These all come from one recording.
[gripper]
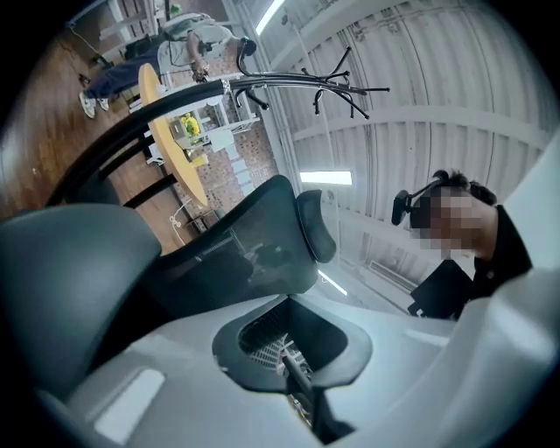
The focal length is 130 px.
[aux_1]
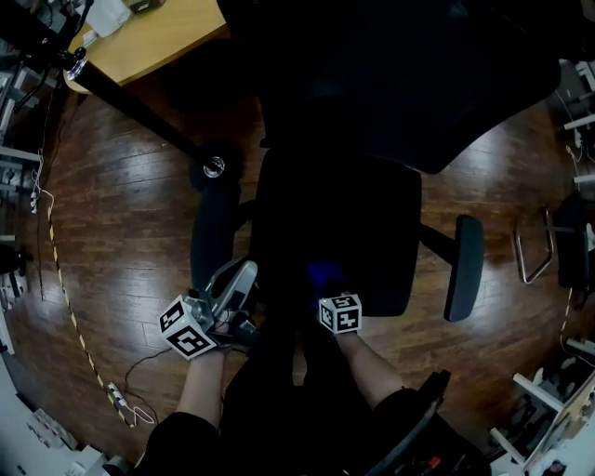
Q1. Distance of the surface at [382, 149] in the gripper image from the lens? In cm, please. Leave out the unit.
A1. 137.0

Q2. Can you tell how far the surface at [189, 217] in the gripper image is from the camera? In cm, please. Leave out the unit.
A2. 216.1

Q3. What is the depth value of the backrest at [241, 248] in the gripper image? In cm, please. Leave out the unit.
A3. 36.7

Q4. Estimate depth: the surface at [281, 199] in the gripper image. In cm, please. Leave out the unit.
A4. 44.4

